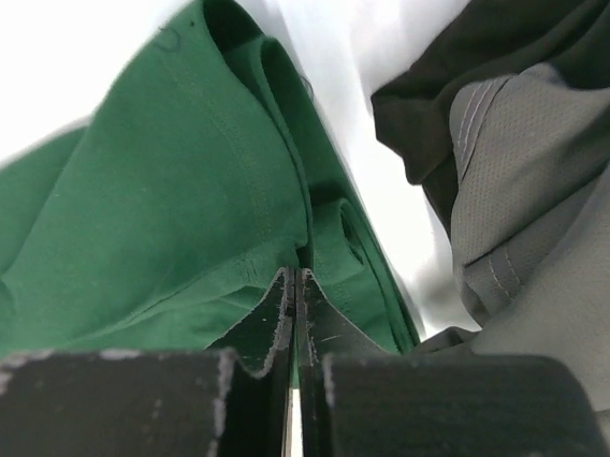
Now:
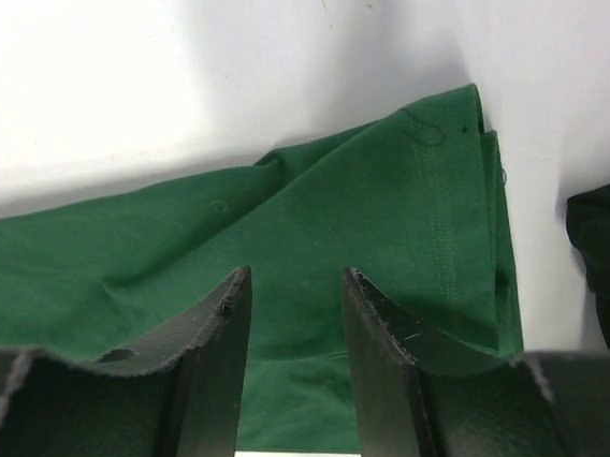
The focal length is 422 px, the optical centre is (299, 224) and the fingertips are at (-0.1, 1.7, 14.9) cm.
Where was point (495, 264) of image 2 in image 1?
[306, 174]
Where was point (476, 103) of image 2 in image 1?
out of view
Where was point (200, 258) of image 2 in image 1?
[41, 221]
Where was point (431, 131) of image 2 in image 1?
[168, 35]
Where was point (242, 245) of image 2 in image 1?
[70, 200]
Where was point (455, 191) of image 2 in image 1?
[222, 98]
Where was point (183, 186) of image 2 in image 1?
[27, 161]
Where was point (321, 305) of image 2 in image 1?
[167, 259]
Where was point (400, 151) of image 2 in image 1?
[154, 67]
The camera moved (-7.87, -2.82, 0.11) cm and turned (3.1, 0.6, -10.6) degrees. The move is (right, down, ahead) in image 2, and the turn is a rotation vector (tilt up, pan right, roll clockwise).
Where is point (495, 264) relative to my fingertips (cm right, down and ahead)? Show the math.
Match in image 1: (306, 174)
Lens distortion: small
With the camera's turn undone = (306, 174) rotated by (-3.1, -0.6, 10.6) degrees = (309, 199)
Disparity in x = 309 - 495 = -186 px
Pixels from centre = 309 - 299 = 10 px
Depth = (focal length * move right - pixels from centre * move ahead) / disparity = (422 * (-7.87) - 10 * 0.11) / (-186) = (-3321.14 - 1.1) / (-186) = -3322.24 / (-186) = 17.9 cm
Right of the camera = (x - centre x) * depth / focal length = (495 - 299) * 17.9 / 422 = 8.3 cm
Down from the camera = (y - centre y) * depth / focal length = (264 - 224) * 17.9 / 422 = 1.7 cm
Offset = (right, down, depth) - fingertips = (8.3, 1.7, 17.9) - (-0.1, 1.7, 14.9) = (8.4, 0.0, 3.0) cm
Would the fingertips close on that exact spot? no
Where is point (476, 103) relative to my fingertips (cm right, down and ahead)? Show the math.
Match in image 1: out of view, so can't triangulate
Depth by eye: about 14.6 cm
Right of the camera = (x - centre x) * depth / focal length = (476 - 299) * 14.6 / 422 = 6.1 cm
Down from the camera = (y - centre y) * depth / focal length = (103 - 224) * 14.6 / 422 = -4.2 cm
Offset = (right, down, depth) - fingertips = (6.1, -4.2, 14.6) - (-0.1, 1.7, 14.9) = (6.2, -5.9, -0.3) cm
Would the fingertips close on that exact spot? no
